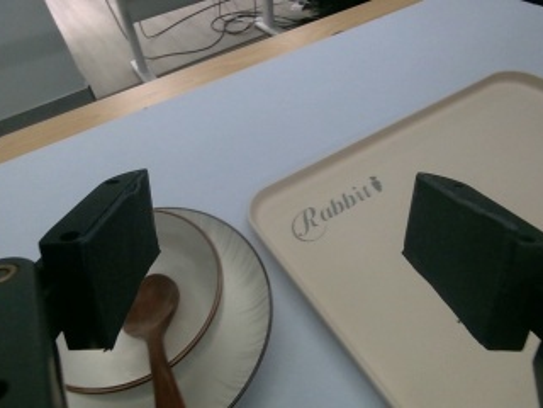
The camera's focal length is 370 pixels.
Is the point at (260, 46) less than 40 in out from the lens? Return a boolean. True
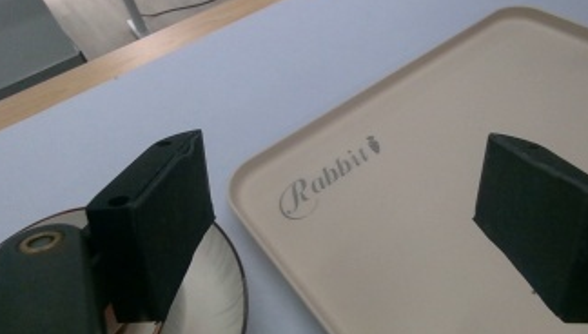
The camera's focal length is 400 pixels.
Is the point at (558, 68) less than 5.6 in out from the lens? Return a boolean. False
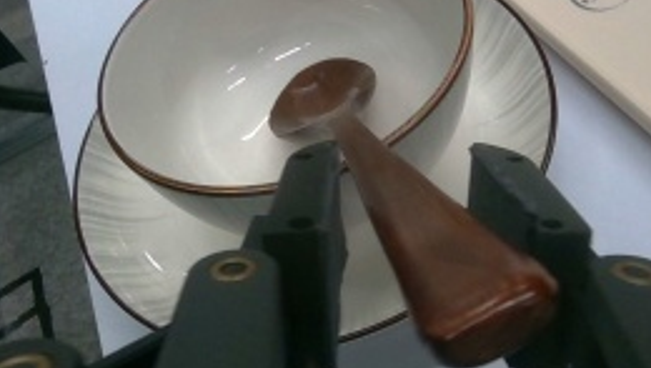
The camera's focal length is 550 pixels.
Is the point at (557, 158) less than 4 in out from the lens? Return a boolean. False
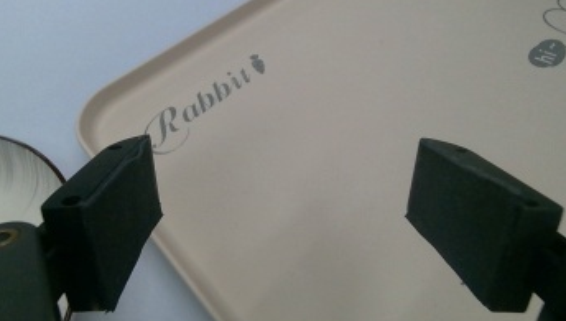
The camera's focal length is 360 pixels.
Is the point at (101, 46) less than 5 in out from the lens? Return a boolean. False
